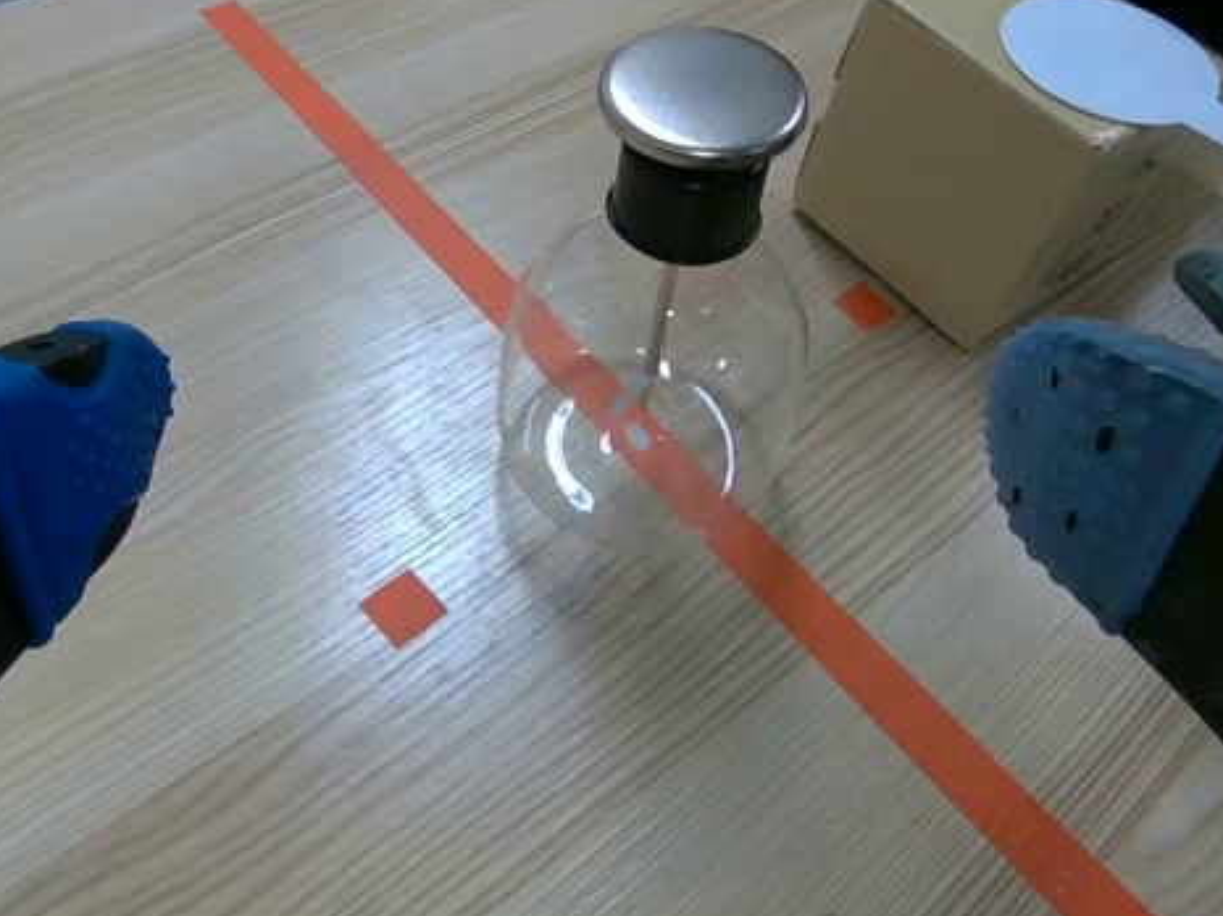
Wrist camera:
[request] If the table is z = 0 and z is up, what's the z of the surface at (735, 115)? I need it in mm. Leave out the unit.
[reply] 150
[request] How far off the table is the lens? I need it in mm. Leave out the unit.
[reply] 303
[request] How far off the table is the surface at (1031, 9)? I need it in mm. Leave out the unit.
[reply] 105
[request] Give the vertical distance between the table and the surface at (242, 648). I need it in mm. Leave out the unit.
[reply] 0
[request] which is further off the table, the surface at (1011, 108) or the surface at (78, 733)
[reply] surface at (1011, 108)
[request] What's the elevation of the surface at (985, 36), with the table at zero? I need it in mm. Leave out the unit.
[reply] 103
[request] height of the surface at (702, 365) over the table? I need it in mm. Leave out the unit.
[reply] 76
